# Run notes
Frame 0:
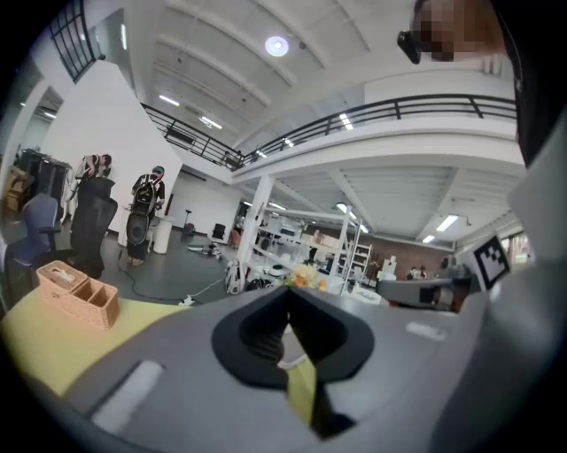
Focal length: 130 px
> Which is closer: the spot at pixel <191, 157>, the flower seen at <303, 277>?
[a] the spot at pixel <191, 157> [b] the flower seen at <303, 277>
b
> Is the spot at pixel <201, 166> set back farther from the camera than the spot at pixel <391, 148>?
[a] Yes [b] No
a
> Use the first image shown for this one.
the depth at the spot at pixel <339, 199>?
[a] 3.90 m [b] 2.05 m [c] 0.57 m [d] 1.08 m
a
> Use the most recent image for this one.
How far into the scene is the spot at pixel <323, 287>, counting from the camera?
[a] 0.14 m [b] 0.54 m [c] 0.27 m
b
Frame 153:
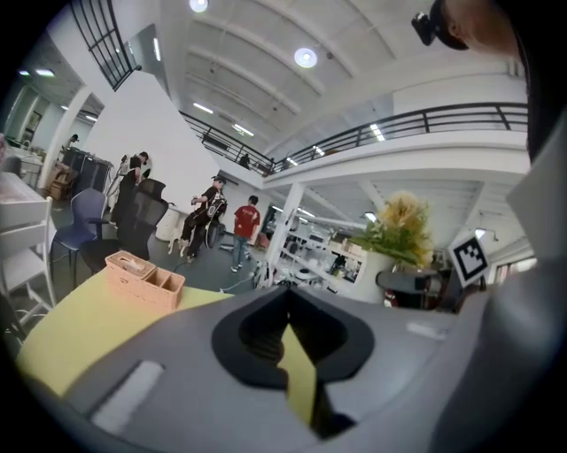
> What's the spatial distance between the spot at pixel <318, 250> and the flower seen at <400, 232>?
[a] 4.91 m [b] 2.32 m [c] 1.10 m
b
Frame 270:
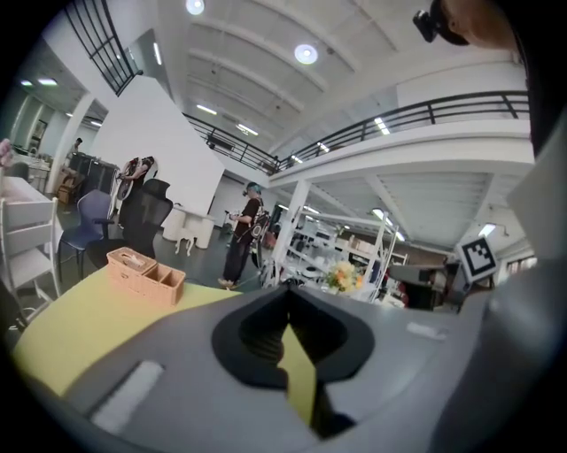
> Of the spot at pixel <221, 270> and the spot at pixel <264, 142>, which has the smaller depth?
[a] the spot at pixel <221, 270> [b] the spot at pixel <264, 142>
a
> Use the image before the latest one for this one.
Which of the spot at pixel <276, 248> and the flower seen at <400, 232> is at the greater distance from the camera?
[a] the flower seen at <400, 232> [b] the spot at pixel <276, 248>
b
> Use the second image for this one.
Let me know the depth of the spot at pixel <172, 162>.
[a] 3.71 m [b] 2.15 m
b
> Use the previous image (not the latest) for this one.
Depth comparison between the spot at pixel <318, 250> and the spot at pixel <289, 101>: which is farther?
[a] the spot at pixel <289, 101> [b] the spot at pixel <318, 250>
a
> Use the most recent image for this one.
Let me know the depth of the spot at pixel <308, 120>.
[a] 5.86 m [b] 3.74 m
b
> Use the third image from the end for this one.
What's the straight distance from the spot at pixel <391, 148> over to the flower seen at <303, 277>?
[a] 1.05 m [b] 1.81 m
b
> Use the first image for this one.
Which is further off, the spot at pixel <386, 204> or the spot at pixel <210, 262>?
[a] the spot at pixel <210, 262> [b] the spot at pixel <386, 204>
b
